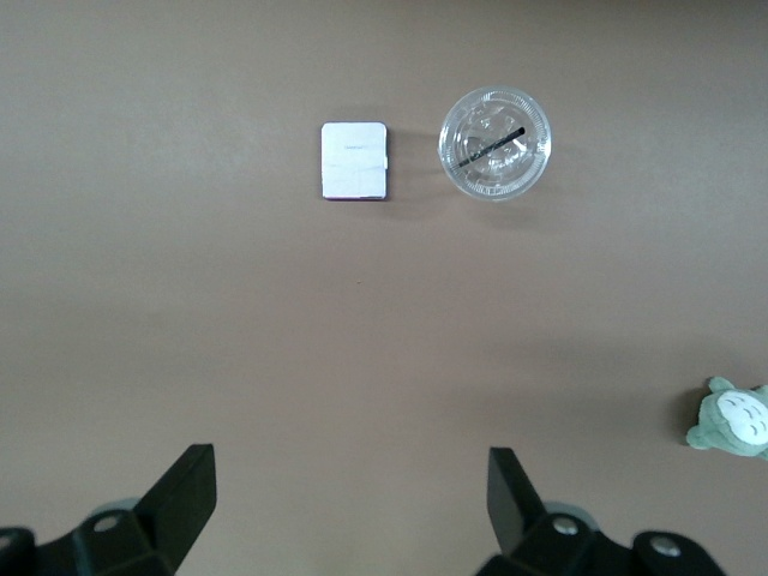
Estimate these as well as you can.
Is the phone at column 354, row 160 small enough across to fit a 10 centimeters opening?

Yes

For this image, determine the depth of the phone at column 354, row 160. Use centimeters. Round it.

Around 54 centimeters.

